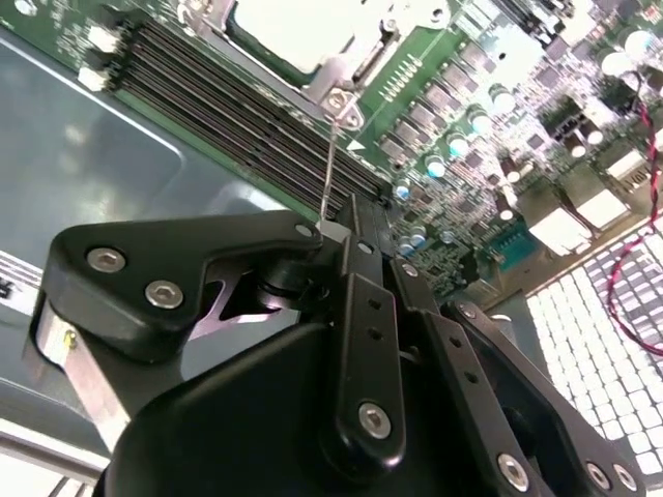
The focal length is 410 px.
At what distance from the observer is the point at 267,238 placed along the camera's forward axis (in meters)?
0.100

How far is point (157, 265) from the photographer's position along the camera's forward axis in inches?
3.00

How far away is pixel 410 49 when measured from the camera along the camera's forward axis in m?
0.172

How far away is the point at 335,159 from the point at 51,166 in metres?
0.154

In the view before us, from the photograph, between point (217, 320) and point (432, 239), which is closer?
point (217, 320)

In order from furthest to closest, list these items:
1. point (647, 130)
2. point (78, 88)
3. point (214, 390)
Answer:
point (78, 88), point (647, 130), point (214, 390)

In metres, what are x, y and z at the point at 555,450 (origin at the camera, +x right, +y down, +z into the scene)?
(0.046, 0.041, 0.082)

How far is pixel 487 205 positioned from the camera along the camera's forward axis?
21.4 cm

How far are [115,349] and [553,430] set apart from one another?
0.286 feet

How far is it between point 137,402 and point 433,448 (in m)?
0.050

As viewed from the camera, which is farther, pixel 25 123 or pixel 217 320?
pixel 25 123

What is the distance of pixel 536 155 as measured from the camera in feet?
0.637

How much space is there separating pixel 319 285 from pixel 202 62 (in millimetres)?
130

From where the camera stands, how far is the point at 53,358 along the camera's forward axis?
0.245 ft

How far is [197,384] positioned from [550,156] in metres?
0.191

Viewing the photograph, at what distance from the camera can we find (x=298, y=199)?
8.88 inches

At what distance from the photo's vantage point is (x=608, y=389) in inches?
5.81

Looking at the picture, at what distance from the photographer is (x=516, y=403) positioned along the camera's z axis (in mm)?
96

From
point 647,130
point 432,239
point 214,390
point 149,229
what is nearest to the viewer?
point 214,390

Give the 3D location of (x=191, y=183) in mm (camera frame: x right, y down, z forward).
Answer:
(-71, -32, 210)

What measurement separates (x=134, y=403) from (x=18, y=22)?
0.684 feet

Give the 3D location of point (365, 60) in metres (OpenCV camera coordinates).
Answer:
(0.015, -0.078, 0.172)

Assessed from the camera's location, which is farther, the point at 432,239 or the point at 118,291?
the point at 432,239
